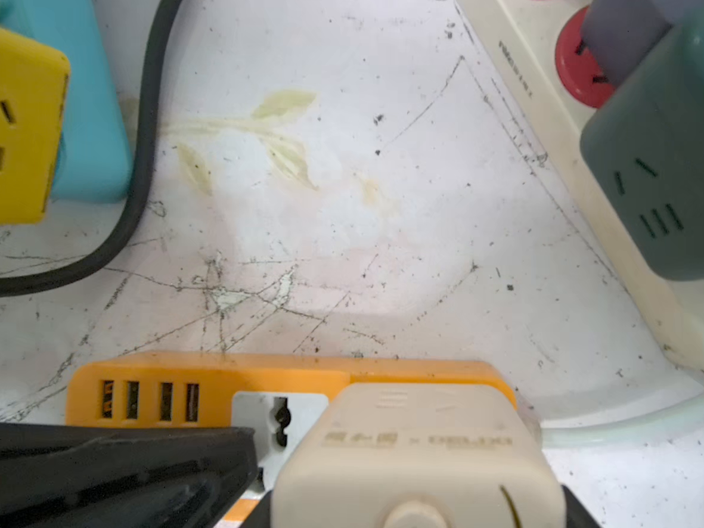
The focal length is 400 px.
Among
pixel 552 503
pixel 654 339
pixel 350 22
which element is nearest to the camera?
pixel 552 503

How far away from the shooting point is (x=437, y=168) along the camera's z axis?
0.171 metres

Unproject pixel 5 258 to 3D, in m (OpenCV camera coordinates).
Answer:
(-0.154, -0.002, 0.208)

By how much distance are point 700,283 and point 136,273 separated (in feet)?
0.733

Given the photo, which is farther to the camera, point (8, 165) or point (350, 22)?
point (350, 22)

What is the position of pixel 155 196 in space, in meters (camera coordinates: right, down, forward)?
(-0.085, -0.027, 0.196)

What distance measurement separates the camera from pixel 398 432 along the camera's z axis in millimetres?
83

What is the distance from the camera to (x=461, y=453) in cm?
7.3

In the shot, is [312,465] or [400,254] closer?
[312,465]

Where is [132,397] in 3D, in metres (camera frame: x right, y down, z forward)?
(-0.077, 0.045, 0.155)

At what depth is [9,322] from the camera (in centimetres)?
20.4

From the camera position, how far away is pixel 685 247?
0.316 feet

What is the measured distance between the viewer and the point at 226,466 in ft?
0.412

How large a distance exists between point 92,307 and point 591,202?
0.709 ft

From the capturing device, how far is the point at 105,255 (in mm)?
187

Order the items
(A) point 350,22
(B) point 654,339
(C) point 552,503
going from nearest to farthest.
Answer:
(C) point 552,503 → (B) point 654,339 → (A) point 350,22

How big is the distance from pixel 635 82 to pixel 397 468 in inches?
3.92

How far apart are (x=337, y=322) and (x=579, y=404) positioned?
10.5 centimetres

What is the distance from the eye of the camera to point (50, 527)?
0.095 m

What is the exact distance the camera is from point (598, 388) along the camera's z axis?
0.484 ft

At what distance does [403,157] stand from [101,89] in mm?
126

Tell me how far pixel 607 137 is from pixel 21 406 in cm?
25.3

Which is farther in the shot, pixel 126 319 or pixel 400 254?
pixel 126 319
